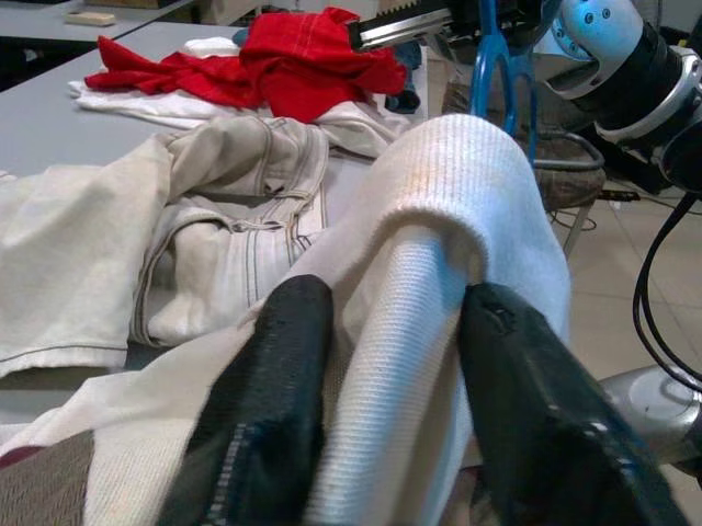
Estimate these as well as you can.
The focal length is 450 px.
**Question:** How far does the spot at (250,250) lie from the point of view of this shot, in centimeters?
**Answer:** around 34.0 cm

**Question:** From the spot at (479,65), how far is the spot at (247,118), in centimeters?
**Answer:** around 36.3 cm

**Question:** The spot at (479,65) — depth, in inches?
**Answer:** around 5.7 in

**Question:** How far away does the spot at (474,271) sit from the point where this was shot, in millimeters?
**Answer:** around 86 mm

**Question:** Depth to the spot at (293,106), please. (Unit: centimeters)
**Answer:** around 60.0 cm

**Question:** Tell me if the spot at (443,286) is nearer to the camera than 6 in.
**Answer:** yes

